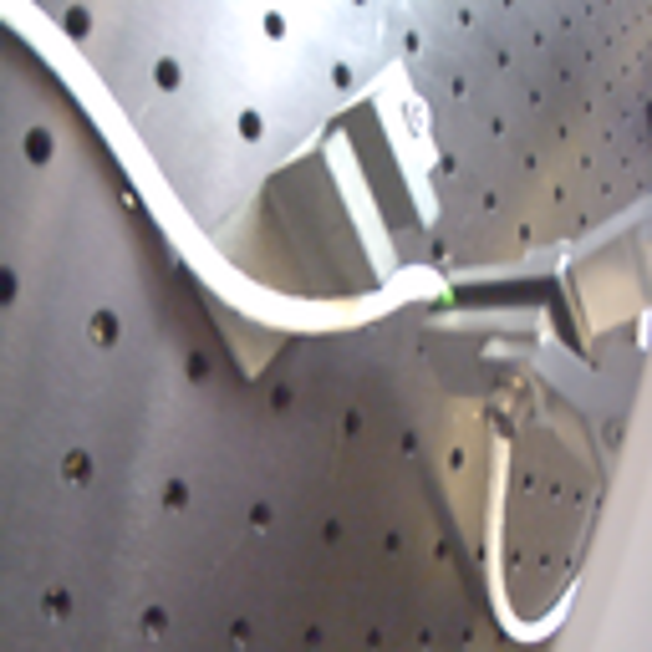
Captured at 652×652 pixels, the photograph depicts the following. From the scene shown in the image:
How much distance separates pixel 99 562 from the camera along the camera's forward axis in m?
0.113

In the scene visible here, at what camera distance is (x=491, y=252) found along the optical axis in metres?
0.195

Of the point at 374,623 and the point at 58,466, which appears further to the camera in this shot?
the point at 374,623

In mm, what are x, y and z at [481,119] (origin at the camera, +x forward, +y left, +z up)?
(192, -57, 60)

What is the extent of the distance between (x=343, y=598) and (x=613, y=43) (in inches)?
10.89

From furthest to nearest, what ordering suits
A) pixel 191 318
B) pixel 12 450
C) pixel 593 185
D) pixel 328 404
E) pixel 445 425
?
pixel 593 185 > pixel 445 425 > pixel 328 404 > pixel 191 318 > pixel 12 450

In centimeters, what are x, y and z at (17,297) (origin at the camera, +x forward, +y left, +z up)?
(10.2, 6.7, 0.5)

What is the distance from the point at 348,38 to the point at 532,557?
0.177m

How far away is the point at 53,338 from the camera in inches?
4.21

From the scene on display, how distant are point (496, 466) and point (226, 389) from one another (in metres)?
0.097

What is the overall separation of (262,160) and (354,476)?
7.3 centimetres

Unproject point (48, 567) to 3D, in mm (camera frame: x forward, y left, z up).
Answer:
(105, 64, -40)

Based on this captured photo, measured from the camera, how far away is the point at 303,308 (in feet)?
0.431

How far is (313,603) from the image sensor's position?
148mm

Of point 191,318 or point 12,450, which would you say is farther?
point 191,318

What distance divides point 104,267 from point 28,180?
0.076 ft

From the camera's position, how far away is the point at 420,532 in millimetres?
173

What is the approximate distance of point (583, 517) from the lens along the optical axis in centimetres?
24.2

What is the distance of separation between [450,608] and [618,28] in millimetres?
271

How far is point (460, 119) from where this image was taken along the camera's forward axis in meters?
0.185

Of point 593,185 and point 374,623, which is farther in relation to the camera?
point 593,185

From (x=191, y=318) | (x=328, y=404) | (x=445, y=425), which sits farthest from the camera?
(x=445, y=425)

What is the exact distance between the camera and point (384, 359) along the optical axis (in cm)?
16.3
